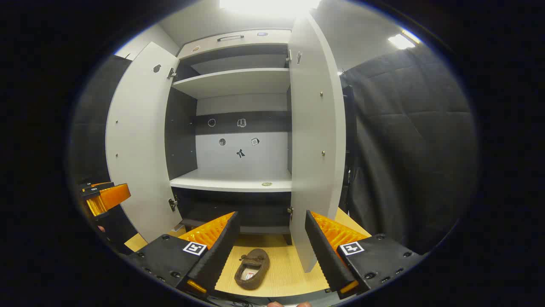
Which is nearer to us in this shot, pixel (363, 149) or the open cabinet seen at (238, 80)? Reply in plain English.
The open cabinet seen at (238, 80), by the look of it.
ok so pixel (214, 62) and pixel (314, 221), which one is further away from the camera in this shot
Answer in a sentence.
That's pixel (214, 62).
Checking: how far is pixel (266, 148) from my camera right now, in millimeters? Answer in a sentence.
It's about 691 mm away.
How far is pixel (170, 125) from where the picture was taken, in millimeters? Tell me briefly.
Looks like 412 mm.
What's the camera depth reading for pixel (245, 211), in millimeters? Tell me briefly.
About 548 mm.
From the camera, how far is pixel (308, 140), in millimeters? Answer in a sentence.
I'd say 245 mm.
